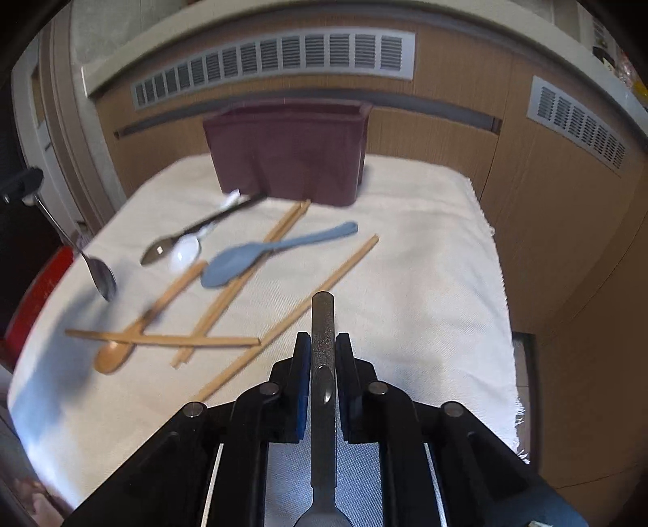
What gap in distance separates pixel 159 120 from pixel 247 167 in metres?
0.39

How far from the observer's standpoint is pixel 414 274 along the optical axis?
19.6 cm

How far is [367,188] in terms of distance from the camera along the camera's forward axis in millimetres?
294

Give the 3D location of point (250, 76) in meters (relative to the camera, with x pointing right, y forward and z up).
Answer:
(-0.121, 0.305, 0.333)

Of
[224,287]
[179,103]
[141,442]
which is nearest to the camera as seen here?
[141,442]

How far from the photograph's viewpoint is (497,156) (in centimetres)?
29.9

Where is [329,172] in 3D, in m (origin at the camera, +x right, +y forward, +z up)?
(0.007, 0.240, 0.105)

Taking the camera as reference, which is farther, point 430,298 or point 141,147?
point 141,147

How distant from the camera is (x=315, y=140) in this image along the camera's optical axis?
0.21m

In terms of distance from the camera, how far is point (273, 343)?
0.17m

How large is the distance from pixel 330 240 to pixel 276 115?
0.445 feet

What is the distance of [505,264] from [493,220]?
12.9 cm

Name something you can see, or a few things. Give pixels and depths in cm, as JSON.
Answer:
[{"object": "wooden spoon", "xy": [116, 355], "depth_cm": 14.9}, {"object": "white spoon", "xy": [184, 249], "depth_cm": 22.2}, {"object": "blue spoon", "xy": [236, 262], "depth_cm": 19.9}, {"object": "white cloth", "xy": [425, 284], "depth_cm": 18.8}]

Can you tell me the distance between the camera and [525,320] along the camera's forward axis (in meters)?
0.55

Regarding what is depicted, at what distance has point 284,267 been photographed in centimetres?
21.3

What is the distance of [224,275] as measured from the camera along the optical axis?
0.20 metres

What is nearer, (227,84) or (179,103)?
(227,84)

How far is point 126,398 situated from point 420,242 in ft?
0.94
